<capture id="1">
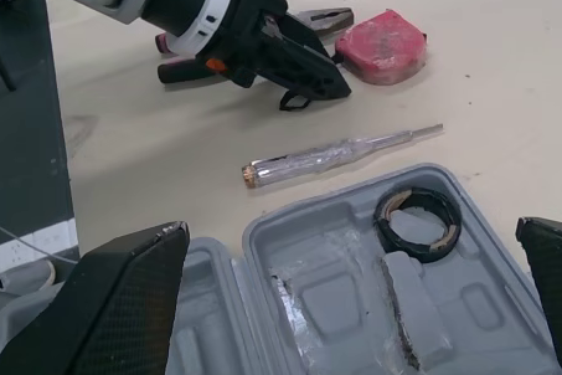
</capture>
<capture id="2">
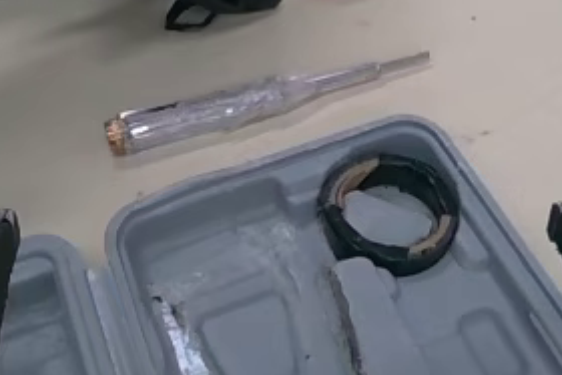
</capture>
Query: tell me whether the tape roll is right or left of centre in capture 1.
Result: Right.
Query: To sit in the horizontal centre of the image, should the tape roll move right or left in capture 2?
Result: Left.
